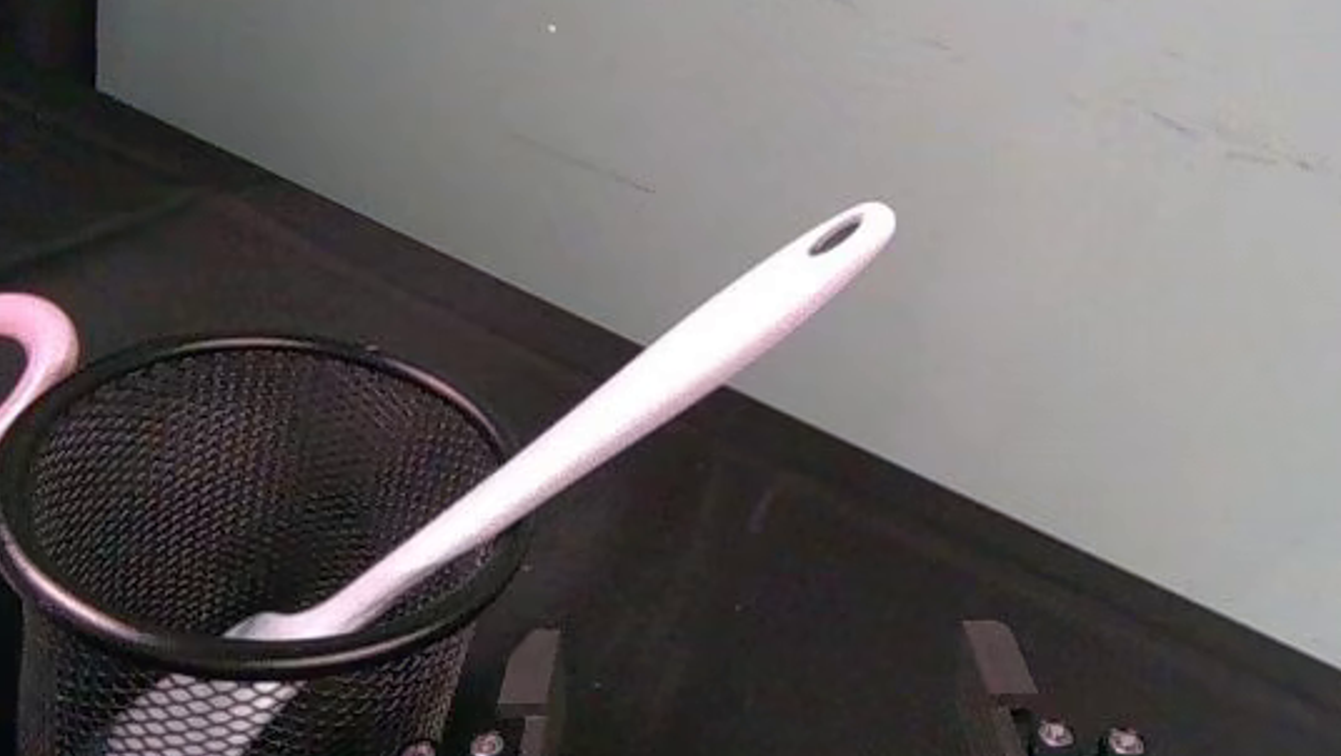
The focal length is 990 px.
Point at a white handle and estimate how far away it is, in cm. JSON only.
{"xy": [804, 274], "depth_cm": 16.1}
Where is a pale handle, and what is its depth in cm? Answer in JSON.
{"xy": [3, 316], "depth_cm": 23.6}
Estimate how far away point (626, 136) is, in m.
0.745
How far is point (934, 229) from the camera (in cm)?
69.8
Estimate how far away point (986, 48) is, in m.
0.645
